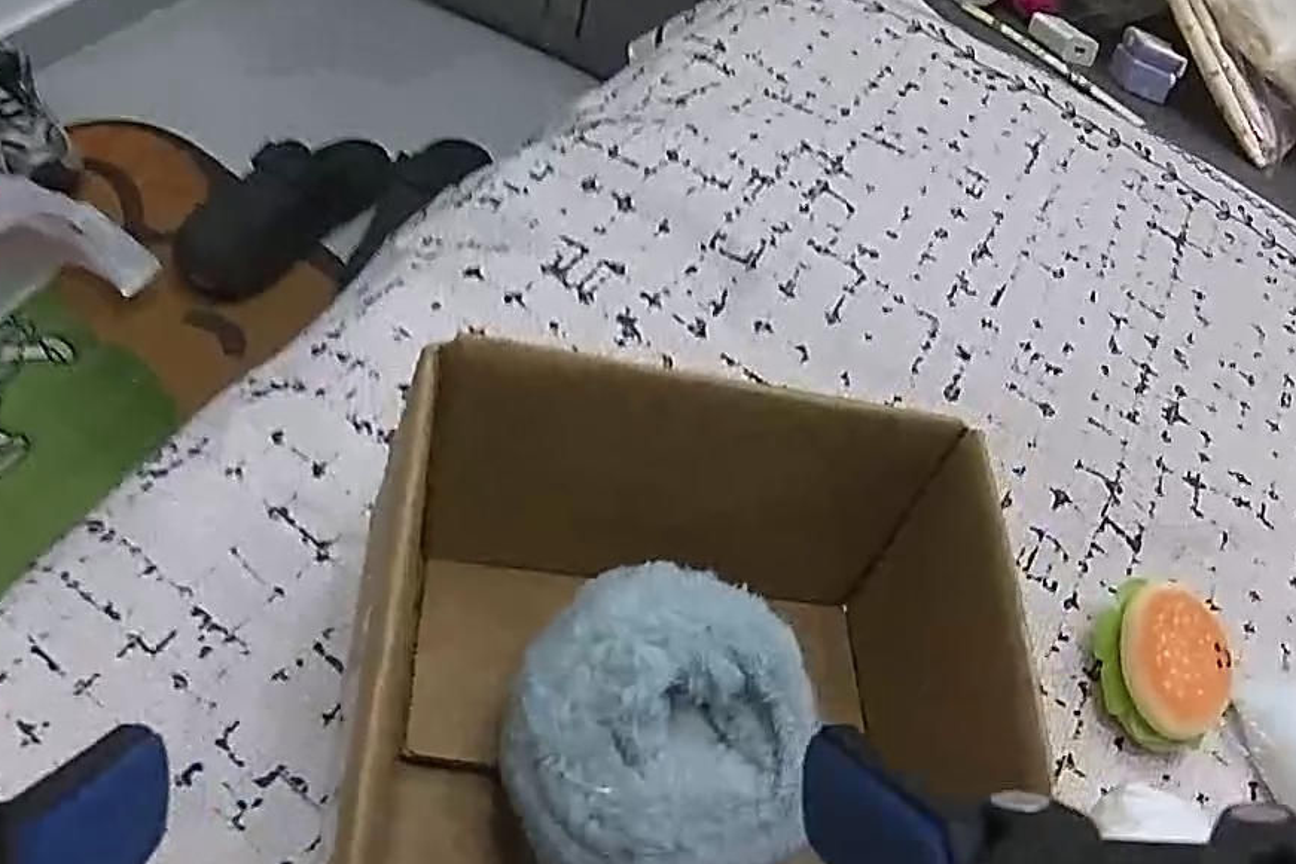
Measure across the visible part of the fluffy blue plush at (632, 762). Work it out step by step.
Physical size: about 8.3 cm
Endpoints: (524, 844), (797, 639)
Apparent size = sqrt((797 - 524)^2 + (844 - 639)^2) = 341 px
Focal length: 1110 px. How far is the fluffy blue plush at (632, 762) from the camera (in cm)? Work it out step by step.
Depth = focal length * physical size / apparent size = 1110 * 8.3 / 341 = 27.0 cm
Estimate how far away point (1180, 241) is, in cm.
53.1
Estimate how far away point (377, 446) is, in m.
0.373
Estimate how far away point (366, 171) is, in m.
1.142
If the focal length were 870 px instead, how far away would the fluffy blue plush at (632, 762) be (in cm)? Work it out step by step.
Depth = focal length * physical size / apparent size = 870 * 8.3 / 341 = 21.2 cm
